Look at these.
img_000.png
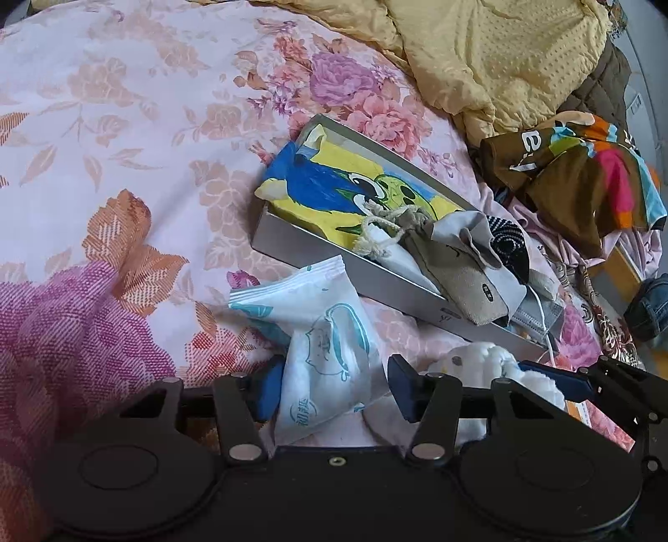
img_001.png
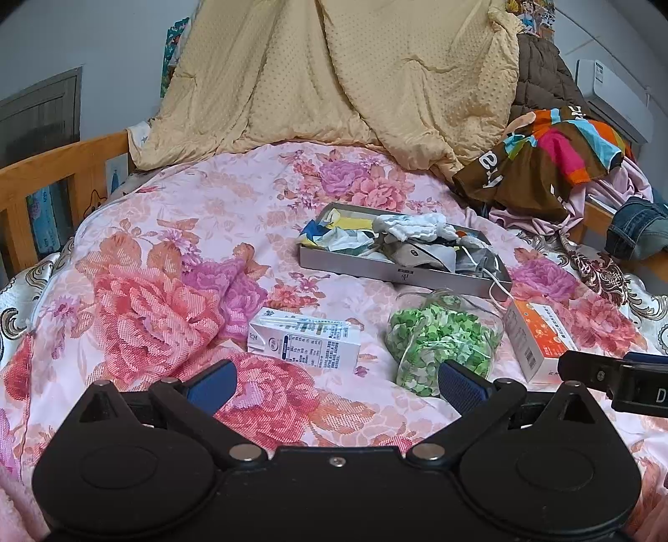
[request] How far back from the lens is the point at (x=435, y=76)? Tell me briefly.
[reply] It's about 35.7 inches away.
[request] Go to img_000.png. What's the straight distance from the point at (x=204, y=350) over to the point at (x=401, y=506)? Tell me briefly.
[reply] My estimate is 4.9 inches.
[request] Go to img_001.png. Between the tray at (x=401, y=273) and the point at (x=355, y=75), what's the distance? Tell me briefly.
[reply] Estimated: 30.7 inches.
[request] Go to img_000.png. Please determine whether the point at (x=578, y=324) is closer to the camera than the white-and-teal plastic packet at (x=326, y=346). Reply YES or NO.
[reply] NO
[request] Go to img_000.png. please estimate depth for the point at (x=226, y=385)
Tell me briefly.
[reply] Its depth is about 3.6 inches.
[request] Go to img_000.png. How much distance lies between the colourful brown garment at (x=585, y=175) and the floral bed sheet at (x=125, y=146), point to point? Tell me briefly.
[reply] Estimated: 27.6 inches.
